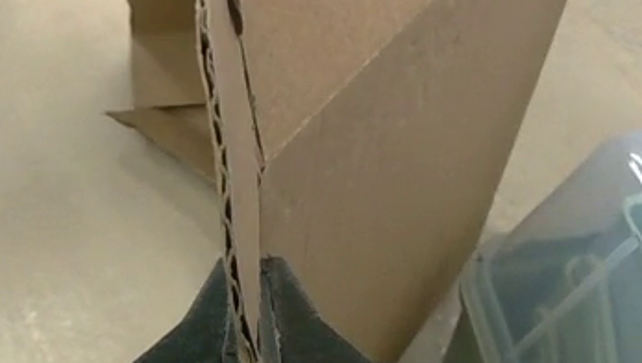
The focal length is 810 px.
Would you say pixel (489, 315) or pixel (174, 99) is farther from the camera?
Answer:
It would be pixel (174, 99).
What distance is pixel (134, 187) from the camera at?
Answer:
It's roughly 46.1 cm from the lens.
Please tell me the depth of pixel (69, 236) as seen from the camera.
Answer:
Pixel (69, 236) sits about 44.1 cm away.
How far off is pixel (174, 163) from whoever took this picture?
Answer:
47.4 cm or so.
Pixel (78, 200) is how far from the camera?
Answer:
The depth is 45.2 cm.
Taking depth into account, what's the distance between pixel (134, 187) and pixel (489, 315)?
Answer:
That's roughly 22.5 cm.
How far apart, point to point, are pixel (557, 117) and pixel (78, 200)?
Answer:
The distance is about 30.8 cm.
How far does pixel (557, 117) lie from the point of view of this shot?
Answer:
Maybe 53.5 cm.
